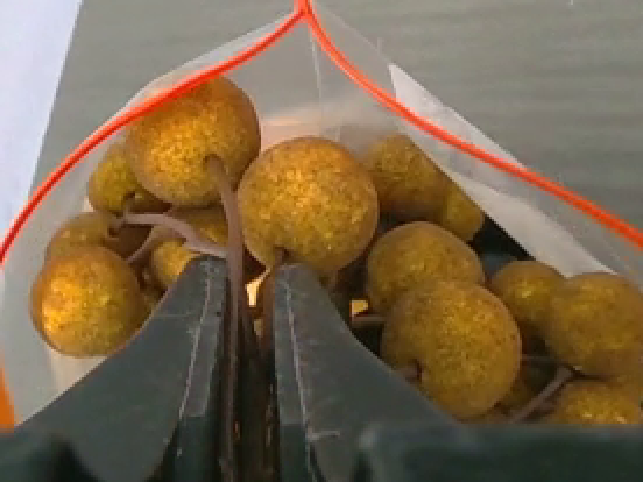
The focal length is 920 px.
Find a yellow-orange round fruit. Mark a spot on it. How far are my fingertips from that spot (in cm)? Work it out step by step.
Where the fingertips would meet: at (248, 283), depth ≈ 14.9 cm
Yellow-orange round fruit: at (448, 331), depth ≈ 16.0 cm
Ahead = object depth − fingertip depth = 16.0 − 14.9 = 1.1 cm
Right of the fingertips ≈ 3.5 cm
Down from the fingertips ≈ 1.0 cm
Straight-line distance = √(ahead² + right² + down²) = √(1.1² + 3.5² + 1.0²) = 3.8 cm
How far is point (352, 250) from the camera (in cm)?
16.7
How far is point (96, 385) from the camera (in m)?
0.093
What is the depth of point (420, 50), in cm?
49.2
